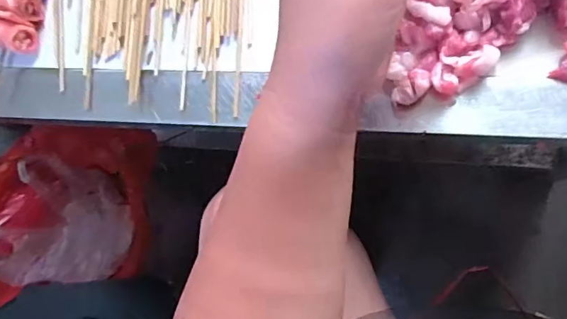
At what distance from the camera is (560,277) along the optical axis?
728 millimetres

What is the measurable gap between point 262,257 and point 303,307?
38 millimetres

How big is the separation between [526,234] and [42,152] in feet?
2.399

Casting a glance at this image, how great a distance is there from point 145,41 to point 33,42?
0.281 feet

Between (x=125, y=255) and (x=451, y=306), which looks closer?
(x=125, y=255)

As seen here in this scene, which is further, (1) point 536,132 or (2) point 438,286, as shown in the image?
(2) point 438,286

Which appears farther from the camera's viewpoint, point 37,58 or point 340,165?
point 37,58

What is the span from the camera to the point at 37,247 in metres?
0.604

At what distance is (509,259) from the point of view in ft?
2.462

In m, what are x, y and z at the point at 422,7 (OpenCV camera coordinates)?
(0.083, -0.090, 0.282)

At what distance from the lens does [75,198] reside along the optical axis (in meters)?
0.623

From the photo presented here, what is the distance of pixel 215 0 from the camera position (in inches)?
13.35

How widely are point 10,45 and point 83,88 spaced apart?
55 millimetres

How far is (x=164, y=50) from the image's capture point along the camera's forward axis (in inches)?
13.54

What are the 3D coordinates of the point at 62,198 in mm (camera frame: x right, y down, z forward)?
(-278, 51, 617)

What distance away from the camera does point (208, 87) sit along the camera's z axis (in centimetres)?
33.2

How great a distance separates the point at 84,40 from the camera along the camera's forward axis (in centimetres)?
36.1

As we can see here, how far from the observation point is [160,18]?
1.133 feet

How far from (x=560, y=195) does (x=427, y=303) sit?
281 millimetres

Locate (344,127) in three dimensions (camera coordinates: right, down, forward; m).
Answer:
(0.031, -0.016, 0.234)

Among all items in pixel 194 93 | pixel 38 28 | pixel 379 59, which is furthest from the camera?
pixel 38 28

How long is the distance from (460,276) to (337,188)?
0.602 meters

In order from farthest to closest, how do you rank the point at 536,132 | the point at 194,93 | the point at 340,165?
the point at 194,93 > the point at 536,132 > the point at 340,165
